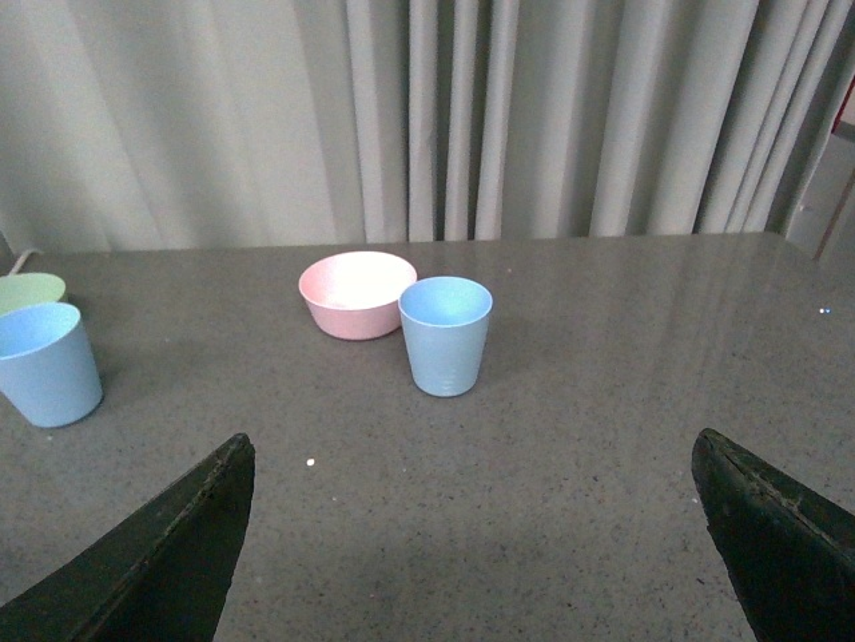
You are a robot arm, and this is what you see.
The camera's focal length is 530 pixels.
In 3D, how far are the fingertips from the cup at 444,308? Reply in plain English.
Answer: Around 37.1 centimetres, I'd say.
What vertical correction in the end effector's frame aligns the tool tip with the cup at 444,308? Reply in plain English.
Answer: Move the gripper 15.1 centimetres down.
